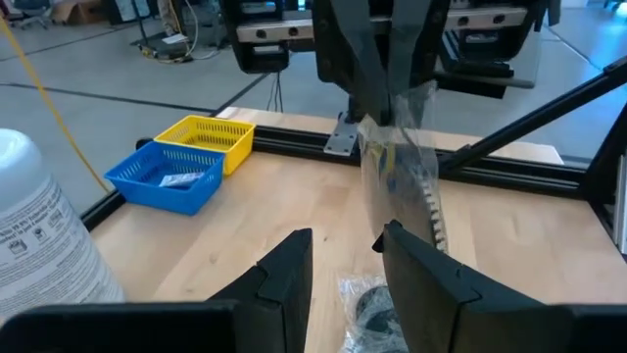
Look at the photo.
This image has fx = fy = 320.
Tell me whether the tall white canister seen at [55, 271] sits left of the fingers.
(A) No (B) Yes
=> B
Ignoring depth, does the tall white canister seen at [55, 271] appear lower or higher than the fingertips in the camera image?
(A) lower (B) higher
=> A
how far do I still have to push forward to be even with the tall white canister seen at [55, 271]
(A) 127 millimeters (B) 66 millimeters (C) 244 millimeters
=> A
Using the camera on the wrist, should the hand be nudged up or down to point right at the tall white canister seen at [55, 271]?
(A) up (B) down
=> B
